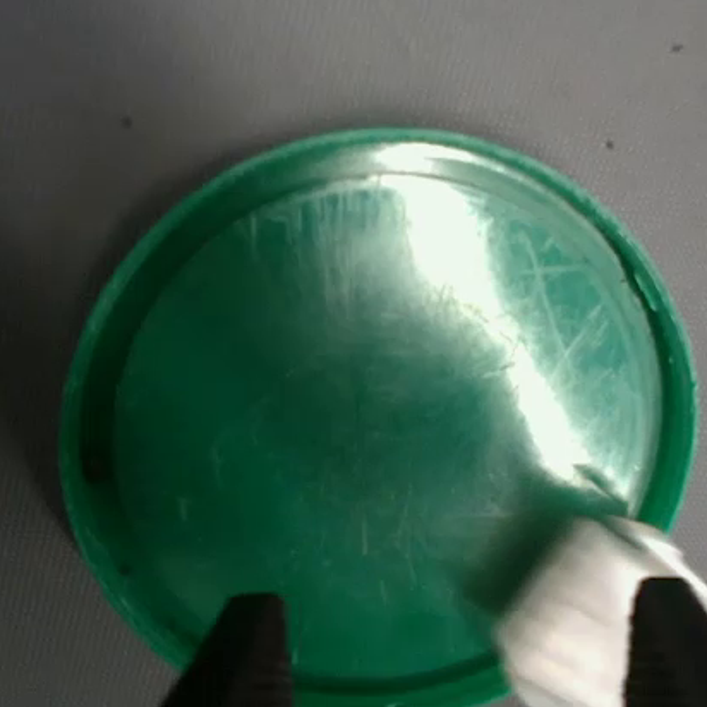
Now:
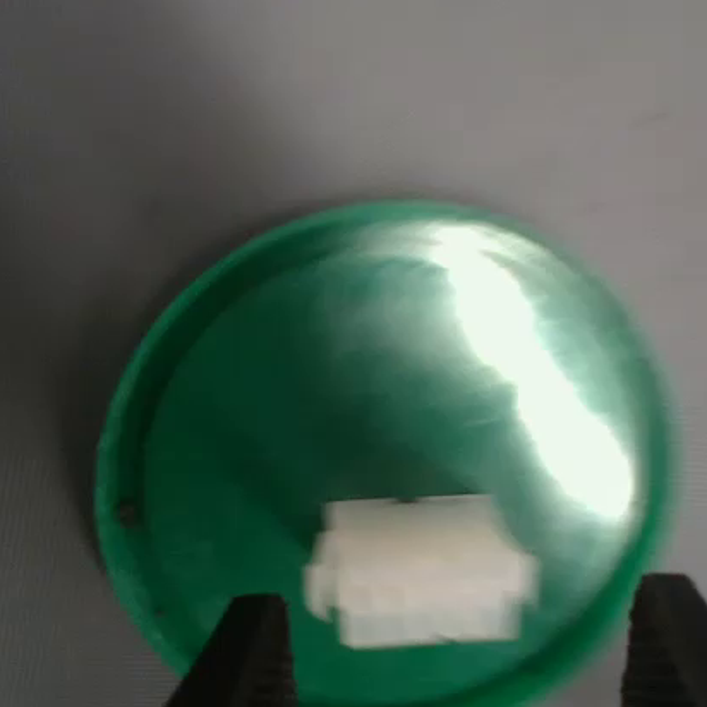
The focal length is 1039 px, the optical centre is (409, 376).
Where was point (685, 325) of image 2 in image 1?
[701, 275]
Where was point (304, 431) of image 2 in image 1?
[291, 380]
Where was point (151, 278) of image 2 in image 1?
[125, 206]
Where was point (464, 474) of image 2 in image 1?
[456, 431]
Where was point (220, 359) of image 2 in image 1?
[200, 298]
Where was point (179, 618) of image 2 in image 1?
[148, 580]
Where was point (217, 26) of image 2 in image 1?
out of view
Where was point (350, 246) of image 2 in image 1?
[349, 177]
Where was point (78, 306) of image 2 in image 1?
[41, 234]
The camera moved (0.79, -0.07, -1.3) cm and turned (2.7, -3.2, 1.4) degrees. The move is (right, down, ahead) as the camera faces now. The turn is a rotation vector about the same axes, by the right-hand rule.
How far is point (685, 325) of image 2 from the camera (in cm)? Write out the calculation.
Same point in image 1: (701, 275)
Lens distortion: small
Corrected for the turn = (701, 275) rotated by (-2.7, 3.2, -1.4) degrees = (761, 315)
Parallax in x = 761 - 685 = 76 px
Pixels from centre = 761 - 409 = 352 px
Depth = (focal length * move right - pixels from centre * move ahead) / parallax = (1039 * 0.79 - 352 * (-1.3)) / 76 = (820.81 - (-457.6)) / 76 = 1278.41 / 76 = 16.8 cm
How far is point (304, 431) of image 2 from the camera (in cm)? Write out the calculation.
Same point in image 1: (291, 380)
Lens distortion: small
Corrected for the turn = (291, 380) rotated by (-2.7, 3.2, -1.4) degrees = (350, 431)
Parallax in x = 350 - 304 = 46 px
Pixels from centre = 350 - 409 = -59 px
Depth = (focal length * move right - pixels from centre * move ahead) / parallax = (1039 * 0.79 - (-59) * (-1.3)) / 46 = (820.81 - 76.7) / 46 = 744.11 / 46 = 16.2 cm
